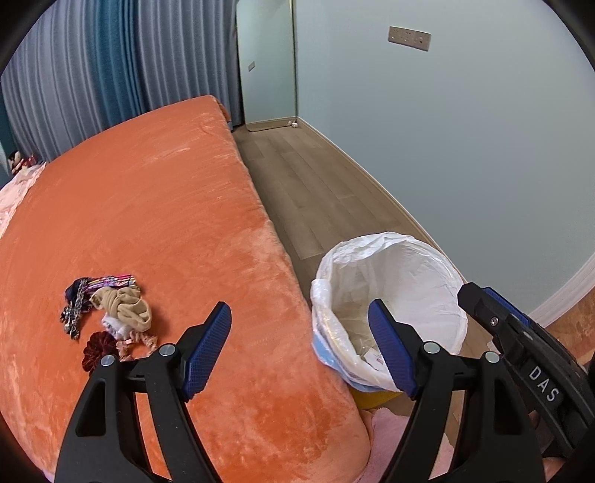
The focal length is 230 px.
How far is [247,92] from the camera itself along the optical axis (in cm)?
167.0

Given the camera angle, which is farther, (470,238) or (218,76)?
(218,76)

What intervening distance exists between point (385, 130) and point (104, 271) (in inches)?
51.32

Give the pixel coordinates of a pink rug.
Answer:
[394,431]

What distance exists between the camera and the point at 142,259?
0.369 metres

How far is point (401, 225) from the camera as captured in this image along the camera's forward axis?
3.782ft

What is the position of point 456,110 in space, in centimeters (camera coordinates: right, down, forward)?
(62.9, -51.9, 63.4)

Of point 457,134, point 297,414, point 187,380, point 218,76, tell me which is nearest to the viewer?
point 187,380

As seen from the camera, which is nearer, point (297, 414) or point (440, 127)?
point (297, 414)

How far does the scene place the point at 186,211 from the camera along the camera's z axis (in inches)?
17.90

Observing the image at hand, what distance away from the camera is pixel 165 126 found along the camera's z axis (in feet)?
2.703

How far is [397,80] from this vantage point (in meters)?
0.830

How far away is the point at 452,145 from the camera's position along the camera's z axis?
0.727 m

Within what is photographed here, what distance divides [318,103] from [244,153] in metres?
0.704

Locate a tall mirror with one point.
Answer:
(266,63)

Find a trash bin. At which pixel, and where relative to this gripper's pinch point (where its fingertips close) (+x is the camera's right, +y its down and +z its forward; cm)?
(394,294), offset (21.0, 8.0, 32.8)

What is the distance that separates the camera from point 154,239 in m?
0.402

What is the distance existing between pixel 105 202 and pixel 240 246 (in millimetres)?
486

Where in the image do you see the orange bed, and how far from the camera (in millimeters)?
[149,208], 462 millimeters

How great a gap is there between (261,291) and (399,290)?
0.290 m

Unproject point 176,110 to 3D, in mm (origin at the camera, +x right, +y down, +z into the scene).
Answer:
(-678, -725, 989)
